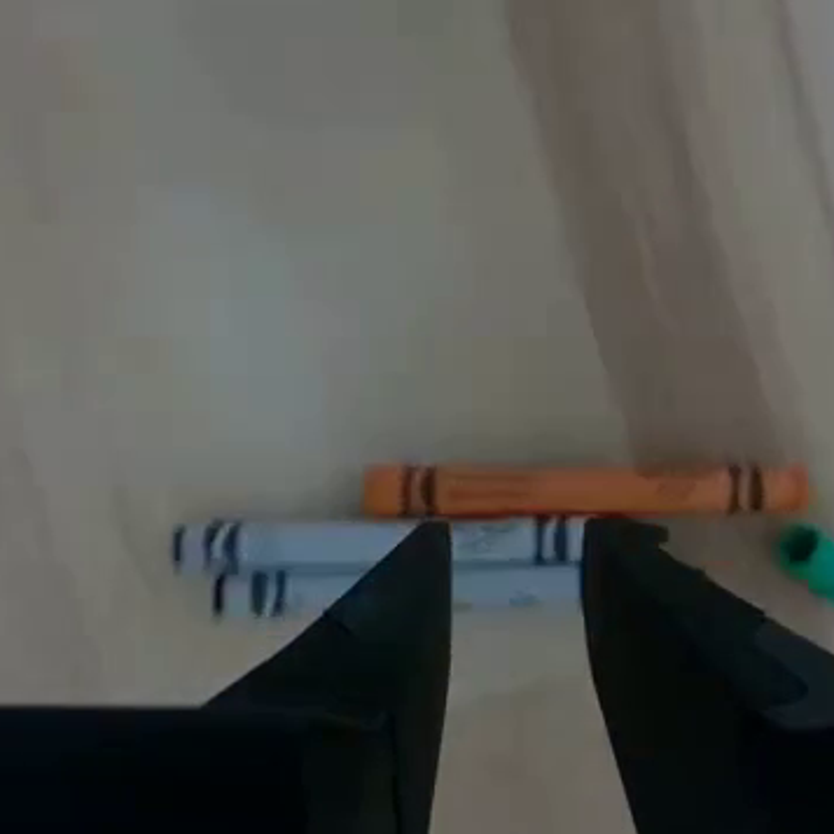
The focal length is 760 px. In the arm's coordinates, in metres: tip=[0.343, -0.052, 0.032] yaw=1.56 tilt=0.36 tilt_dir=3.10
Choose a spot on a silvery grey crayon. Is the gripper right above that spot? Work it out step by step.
Silvery grey crayon: at (536, 540)
Where the gripper would land: (497, 523)
Offset right in the picture: about 0.007 m
Offset up in the picture: about -0.004 m
Picture right, in the arm's axes = (cos(yaw), sin(yaw)) = (cos(1.56), sin(1.56)) = (0.011, 1.000)
Picture up, in the arm's axes = (-sin(yaw), cos(yaw)) = (-1.000, 0.011)
Move = offset right * picture right + offset up * picture up = 0.007 * (0.011, 1.000) + (-0.004) * (-1.000, 0.011) = (0.004, 0.007) m
Target = tip + move = (0.343, -0.052) + (0.004, 0.007) = (0.347, -0.045) m
Distance to move = sqrt(0.004^2 + 0.007^2) = 0.008 m
Lined up (within 0.02 m)? 0.008 < 0.02, so yes
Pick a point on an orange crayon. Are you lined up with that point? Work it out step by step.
Orange crayon: at (452, 491)
Where the gripper would land: (497, 523)
Offset right in the picture: about -0.009 m
Offset up in the picture: about 0.006 m
Picture right, in the arm's axes = (cos(yaw), sin(yaw)) = (cos(1.56), sin(1.56)) = (0.011, 1.000)
Picture up, in the arm's axes = (-sin(yaw), cos(yaw)) = (-1.000, 0.011)
Move = offset right * picture right + offset up * picture up = -0.009 * (0.011, 1.000) + 0.006 * (-1.000, 0.011) = (-0.006, -0.009) m
Target = tip + move = (0.343, -0.052) + (-0.006, -0.009) = (0.337, -0.061) m
Distance to move = sqrt((-0.006)^2 + (-0.009)^2) = 0.011 m
Lined up (within 0.02 m)? 0.011 < 0.02, so yes
